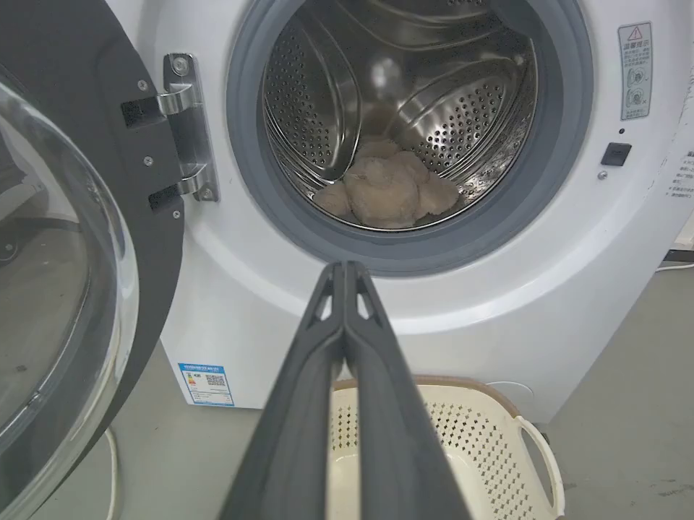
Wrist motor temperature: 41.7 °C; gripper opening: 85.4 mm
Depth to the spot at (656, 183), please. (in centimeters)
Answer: 32.3
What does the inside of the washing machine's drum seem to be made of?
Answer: Shiny metal
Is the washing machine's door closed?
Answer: No, the door is open.
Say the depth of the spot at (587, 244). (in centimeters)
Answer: 38.1
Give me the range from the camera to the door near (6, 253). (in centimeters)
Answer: 22.9
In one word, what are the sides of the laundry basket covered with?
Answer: Holes
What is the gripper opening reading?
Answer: The gripper opening reads 85.4 mm.
